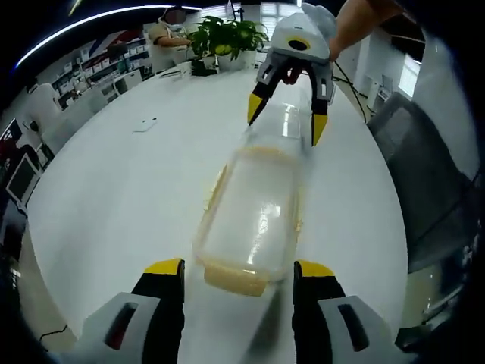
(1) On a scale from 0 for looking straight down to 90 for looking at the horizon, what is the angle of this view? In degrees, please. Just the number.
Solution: 38
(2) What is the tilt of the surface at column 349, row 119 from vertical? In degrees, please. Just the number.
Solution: 90
